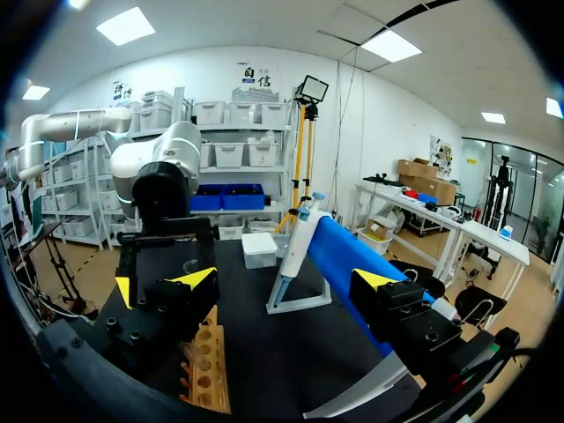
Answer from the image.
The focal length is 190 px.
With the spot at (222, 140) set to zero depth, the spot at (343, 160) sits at 0.60 m.
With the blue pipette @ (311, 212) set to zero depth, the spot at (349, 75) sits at 1.94 m.
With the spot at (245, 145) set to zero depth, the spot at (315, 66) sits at 0.37 m.
